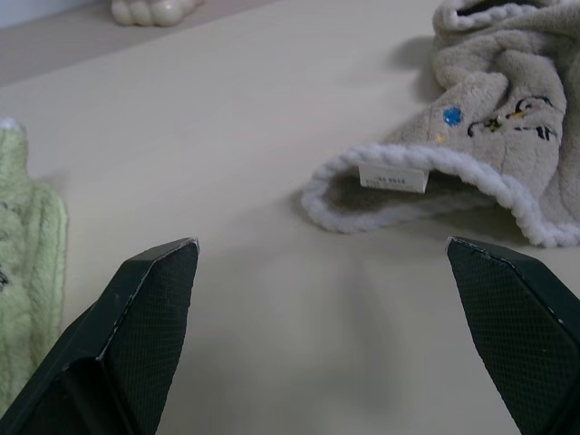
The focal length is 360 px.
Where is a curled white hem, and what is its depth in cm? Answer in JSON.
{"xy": [462, 164], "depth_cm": 13.3}
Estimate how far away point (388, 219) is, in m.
0.165
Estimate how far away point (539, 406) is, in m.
0.065
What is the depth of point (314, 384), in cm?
11.9
